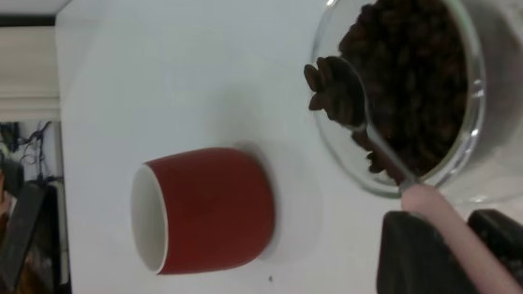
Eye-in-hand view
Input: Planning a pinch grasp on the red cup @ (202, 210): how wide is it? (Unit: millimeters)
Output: 111
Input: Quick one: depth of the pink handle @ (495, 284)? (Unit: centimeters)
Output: 11.2
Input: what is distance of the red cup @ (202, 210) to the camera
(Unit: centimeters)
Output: 39.1
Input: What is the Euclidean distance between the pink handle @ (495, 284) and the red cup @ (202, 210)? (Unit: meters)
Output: 0.290
